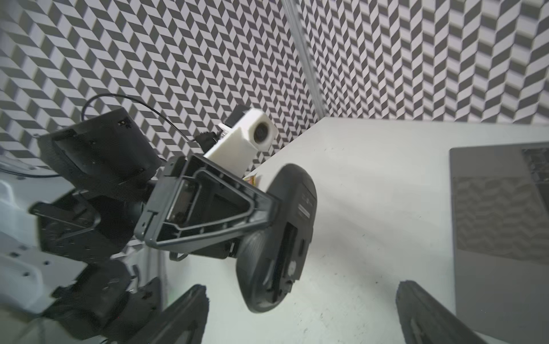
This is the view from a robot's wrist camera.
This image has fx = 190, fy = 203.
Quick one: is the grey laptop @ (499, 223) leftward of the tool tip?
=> no
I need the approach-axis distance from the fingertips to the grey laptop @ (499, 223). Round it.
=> 5 inches
